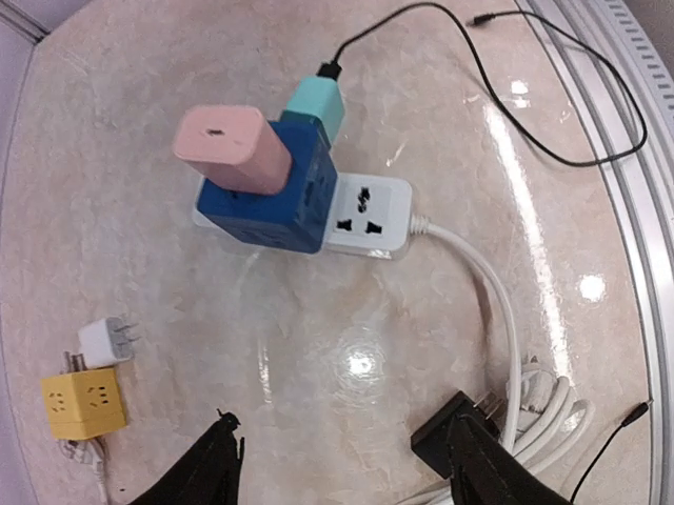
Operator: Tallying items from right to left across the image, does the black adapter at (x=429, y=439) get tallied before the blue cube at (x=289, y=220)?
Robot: yes
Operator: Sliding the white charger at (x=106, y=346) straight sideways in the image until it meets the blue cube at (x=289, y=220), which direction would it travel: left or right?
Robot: right
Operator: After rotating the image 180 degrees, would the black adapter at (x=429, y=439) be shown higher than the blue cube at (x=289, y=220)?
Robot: yes
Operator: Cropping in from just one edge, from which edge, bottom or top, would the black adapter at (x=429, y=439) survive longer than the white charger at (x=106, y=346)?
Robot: top
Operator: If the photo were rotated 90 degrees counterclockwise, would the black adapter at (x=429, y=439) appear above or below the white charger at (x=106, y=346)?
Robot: above
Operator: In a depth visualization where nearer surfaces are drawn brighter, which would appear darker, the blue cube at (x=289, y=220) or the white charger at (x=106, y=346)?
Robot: the white charger
